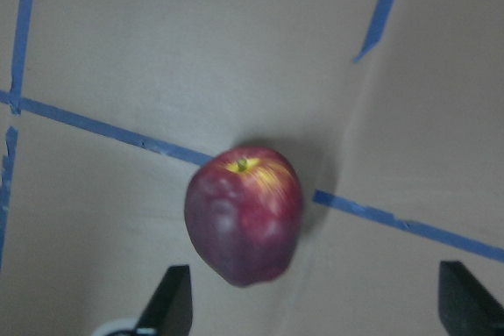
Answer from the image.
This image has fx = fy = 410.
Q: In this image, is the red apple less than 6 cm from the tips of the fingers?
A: No.
